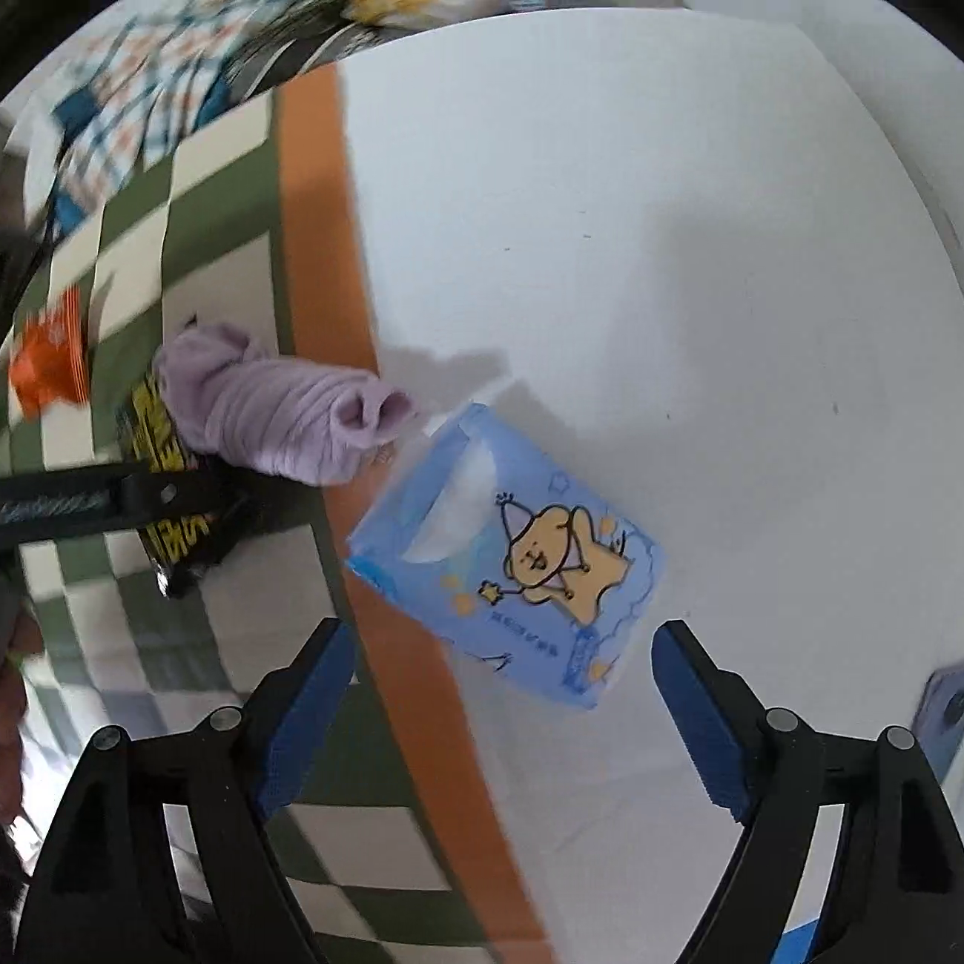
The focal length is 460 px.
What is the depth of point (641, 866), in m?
0.18
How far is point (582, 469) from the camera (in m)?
0.17
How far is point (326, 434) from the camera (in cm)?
14.4
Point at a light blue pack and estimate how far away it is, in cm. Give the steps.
Pixel: (543, 594)
Endpoints: (403, 477), (623, 648)
Size in pixels = sqrt((623 - 403)**2 + (648 - 477)**2) = 279 px
True size ~ 10.6 cm
Depth = focal length * true size / size in pixels = 460 * 10.6 / 279 = 17.5 cm
